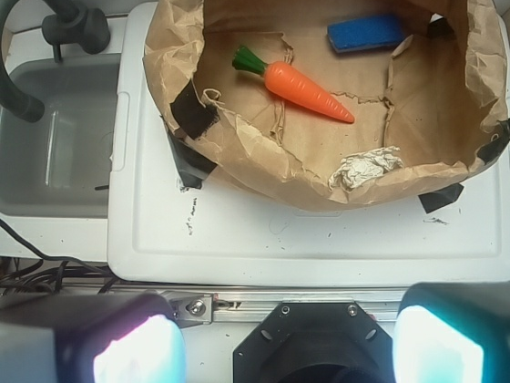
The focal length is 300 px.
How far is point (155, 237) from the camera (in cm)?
28.8
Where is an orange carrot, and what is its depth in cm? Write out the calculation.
Location: (286, 82)
Edge pixels: (235, 53), (353, 118)
Apparent span = √((353 − 235)² + (118 − 53)²) = 135 px
True span ≈ 12.5 cm
Distance from the camera = focal length × true span / apparent span = 300 × 12.5 / 135 = 27.8 cm
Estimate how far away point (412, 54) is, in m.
0.289
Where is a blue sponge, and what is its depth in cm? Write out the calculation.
Location: (373, 32)
Edge pixels: (329, 37), (400, 29)
Apparent span = √((400 − 329)² + (37 − 29)²) = 71 px
True span ≈ 7.0 cm
Distance from the camera = focal length × true span / apparent span = 300 × 7.0 / 71 = 29.6 cm
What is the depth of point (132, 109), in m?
0.300
